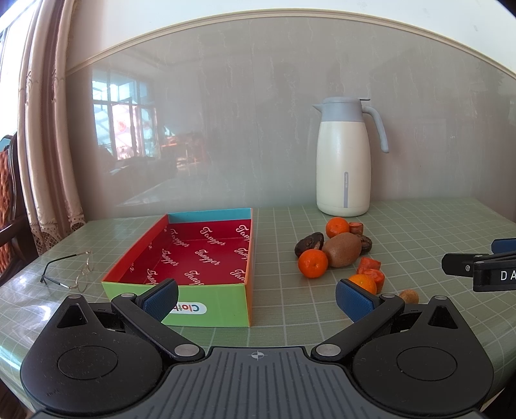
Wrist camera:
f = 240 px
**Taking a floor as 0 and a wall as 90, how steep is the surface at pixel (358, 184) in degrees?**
86

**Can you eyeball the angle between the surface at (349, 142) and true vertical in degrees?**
9

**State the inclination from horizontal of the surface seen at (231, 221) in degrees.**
85

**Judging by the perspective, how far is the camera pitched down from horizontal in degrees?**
19

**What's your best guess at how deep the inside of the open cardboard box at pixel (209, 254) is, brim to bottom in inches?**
2.2

